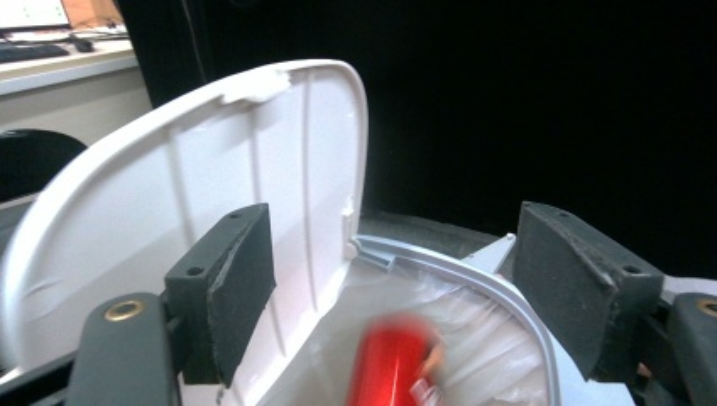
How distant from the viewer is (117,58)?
1.542 meters

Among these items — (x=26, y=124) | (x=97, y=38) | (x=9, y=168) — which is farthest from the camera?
(x=97, y=38)

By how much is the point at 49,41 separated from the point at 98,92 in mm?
315

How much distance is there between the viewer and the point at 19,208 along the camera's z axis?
1.125 metres

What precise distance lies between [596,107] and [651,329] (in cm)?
102.4

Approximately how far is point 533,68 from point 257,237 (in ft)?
3.360

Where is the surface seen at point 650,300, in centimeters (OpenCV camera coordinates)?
(5.5, 1.8, 6.9)

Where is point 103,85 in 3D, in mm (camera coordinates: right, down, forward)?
(-1076, -498, 1537)

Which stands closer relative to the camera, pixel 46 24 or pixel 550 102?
pixel 550 102

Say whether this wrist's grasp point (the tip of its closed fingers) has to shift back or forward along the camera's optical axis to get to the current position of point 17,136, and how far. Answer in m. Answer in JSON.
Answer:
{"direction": "forward", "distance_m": 0.630}

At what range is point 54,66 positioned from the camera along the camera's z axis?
136.5cm

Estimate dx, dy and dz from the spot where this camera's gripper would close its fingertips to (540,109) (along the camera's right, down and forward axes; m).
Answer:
(0.473, -0.258, 0.857)

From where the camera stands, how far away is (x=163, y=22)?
1.348m

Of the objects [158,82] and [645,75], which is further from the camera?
[158,82]

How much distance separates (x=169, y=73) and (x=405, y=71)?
3.146 ft

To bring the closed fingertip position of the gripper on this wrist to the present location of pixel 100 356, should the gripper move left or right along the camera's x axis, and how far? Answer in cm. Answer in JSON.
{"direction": "left", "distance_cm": 4.8}

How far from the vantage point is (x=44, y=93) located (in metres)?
1.352

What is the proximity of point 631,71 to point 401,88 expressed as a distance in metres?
0.578

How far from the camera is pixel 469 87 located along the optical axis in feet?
3.392

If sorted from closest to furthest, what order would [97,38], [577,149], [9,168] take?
1. [9,168]
2. [577,149]
3. [97,38]

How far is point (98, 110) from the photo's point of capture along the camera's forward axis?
5.101 ft

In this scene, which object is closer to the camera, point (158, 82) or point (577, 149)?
point (577, 149)

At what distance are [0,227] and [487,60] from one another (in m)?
1.440

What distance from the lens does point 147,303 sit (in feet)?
0.215

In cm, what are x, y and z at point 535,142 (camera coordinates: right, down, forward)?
(49.3, -16.9, 102.3)

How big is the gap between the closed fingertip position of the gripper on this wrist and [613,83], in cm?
99.1

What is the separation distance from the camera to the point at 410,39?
105.1 cm
